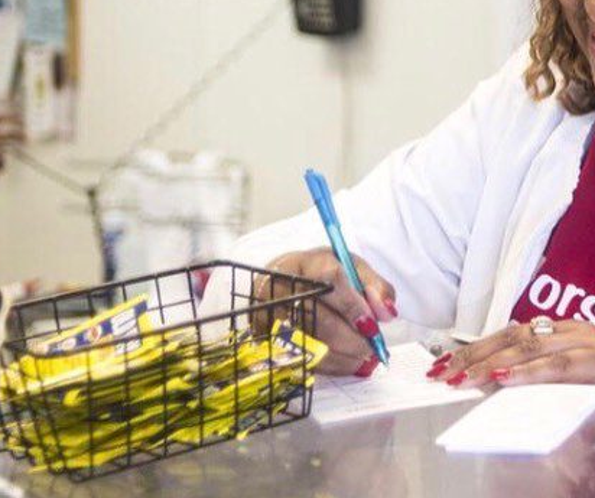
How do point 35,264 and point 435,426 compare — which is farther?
point 35,264

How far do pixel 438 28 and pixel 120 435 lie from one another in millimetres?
2399

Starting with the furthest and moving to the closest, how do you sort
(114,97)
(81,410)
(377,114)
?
(114,97)
(377,114)
(81,410)

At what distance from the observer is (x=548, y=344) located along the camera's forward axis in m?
1.30

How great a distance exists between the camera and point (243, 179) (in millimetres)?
3720

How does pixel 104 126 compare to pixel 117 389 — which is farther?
pixel 104 126

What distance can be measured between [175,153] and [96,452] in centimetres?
279

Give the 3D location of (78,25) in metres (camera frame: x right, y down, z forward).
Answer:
(-0.62, -0.63, 4.54)

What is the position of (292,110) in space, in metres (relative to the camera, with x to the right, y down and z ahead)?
(-0.01, -0.33, 3.83)

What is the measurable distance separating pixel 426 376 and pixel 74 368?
0.36 meters

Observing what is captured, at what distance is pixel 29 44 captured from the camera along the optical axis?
470 cm

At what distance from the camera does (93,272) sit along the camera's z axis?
181 inches

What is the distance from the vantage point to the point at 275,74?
3.87 metres

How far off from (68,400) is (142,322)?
0.46 ft

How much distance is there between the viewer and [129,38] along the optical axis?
4.37 metres

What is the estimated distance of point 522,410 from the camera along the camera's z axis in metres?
1.20

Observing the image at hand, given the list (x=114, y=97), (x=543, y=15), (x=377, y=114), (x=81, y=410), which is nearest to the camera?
(x=81, y=410)

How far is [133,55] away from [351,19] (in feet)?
3.22

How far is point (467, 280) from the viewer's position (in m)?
1.81

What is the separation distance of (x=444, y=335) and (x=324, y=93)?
83.0 inches

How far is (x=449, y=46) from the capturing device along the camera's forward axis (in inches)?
134

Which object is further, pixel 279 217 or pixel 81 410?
pixel 279 217

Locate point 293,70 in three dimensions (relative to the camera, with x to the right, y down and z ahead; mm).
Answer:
(-9, -424, 3806)
